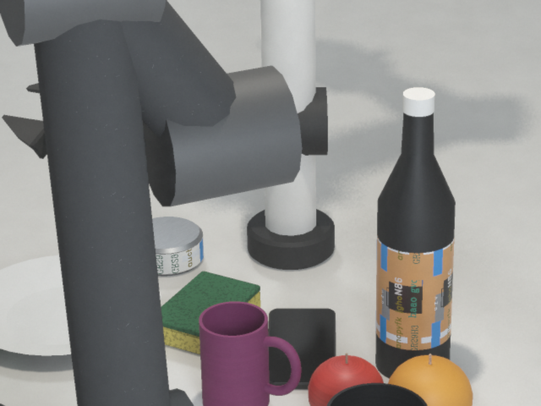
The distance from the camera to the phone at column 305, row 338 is 1.8 meters.
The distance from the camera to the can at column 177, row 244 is 1.9 meters.
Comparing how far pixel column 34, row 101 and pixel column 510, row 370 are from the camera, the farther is pixel column 34, row 101.
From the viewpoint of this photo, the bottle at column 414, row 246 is 1.7 meters away.
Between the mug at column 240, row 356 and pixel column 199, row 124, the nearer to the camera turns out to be pixel column 199, row 124.
